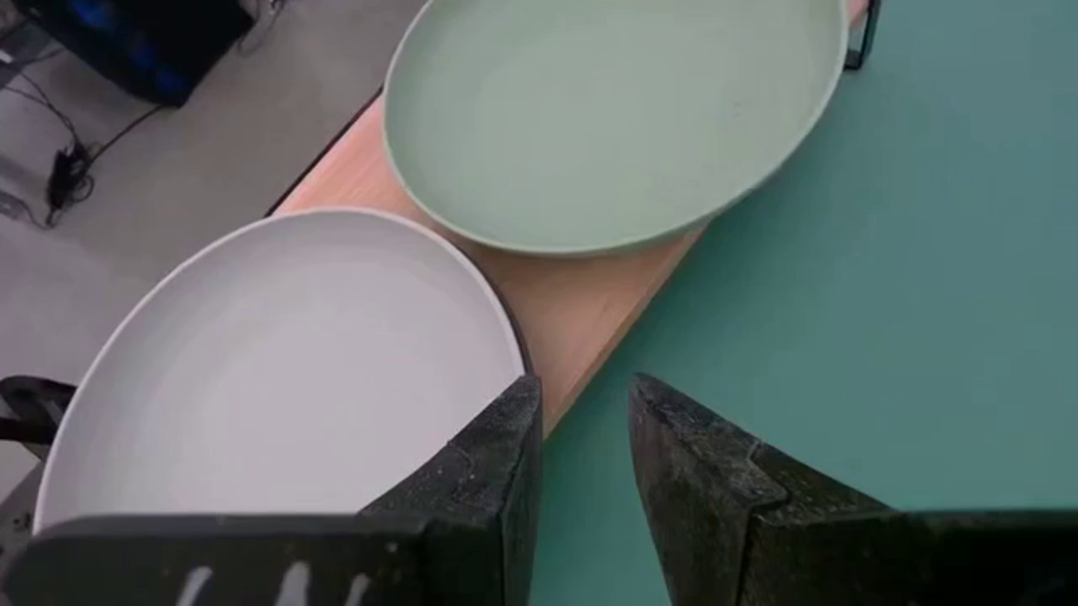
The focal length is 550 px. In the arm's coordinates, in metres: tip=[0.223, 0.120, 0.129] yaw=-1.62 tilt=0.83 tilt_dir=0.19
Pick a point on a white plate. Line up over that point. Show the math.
White plate: at (300, 364)
Going straight down, the gripper lands at: (651, 491)
Offset right in the image ≈ -0.155 m
Offset up in the image ≈ 0.056 m
Image right, in the arm's axes = (cos(yaw), sin(yaw)) = (cos(-1.62), sin(-1.62)) = (-0.049, -0.999)
Image up, in the arm's axes = (-sin(yaw), cos(yaw)) = (0.999, -0.049)
Move = offset right × image right + offset up × image up = -0.155 × (-0.049, -0.999) + 0.056 × (0.999, -0.049) = (0.064, 0.152) m
New position = tip + move = (0.223, 0.120) + (0.064, 0.152) = (0.287, 0.272) m
Distance to move = √(0.064² + 0.152²) = 0.165 m
Lined up before the move (within 0.02 m)? 0.165 ≥ 0.02, so no
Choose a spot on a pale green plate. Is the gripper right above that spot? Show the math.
Pale green plate: at (593, 116)
Going straight down, the gripper lands at: (651, 491)
Offset right in the image ≈ -0.009 m
Offset up in the image ≈ 0.169 m
Image right, in the arm's axes = (cos(yaw), sin(yaw)) = (cos(-1.62), sin(-1.62)) = (-0.049, -0.999)
Image up, in the arm's axes = (-sin(yaw), cos(yaw)) = (0.999, -0.049)
Move = offset right × image right + offset up × image up = -0.009 × (-0.049, -0.999) + 0.169 × (0.999, -0.049) = (0.169, 0.001) m
New position = tip + move = (0.223, 0.120) + (0.169, 0.001) = (0.392, 0.121) m
Distance to move = √(0.169² + 0.001²) = 0.169 m
Lined up (within 0.02 m)? 0.169 ≥ 0.02, so no
